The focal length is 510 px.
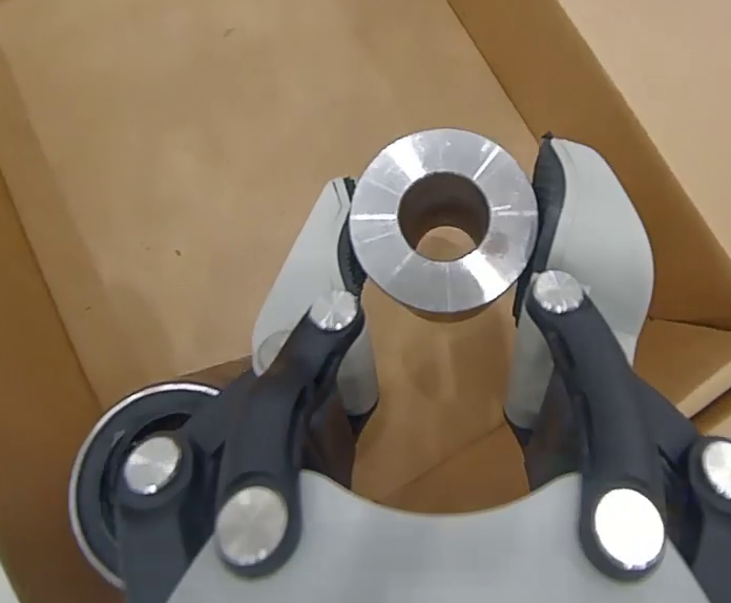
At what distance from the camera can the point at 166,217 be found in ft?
0.713

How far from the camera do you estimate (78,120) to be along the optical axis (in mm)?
221

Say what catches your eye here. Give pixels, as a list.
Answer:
- machined silver metal ring (496,203)

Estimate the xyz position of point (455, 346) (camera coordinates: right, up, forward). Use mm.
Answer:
(34, -18, 205)

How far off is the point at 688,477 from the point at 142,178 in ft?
0.710

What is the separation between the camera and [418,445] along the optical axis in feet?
0.682

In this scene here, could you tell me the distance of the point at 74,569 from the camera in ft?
0.573

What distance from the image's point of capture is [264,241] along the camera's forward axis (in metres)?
0.213

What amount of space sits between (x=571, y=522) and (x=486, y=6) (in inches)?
7.17

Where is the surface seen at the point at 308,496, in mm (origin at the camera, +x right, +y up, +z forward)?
(-7, -24, 71)

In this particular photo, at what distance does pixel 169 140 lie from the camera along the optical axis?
21.7 cm

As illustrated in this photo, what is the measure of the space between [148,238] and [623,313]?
0.187 metres

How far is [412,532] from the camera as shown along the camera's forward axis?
6.5 cm

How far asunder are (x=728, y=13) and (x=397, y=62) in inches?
5.70

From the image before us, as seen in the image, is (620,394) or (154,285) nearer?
(620,394)

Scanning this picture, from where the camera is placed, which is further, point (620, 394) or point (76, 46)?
point (76, 46)

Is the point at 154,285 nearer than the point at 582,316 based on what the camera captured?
No

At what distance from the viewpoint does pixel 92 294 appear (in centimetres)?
22.0
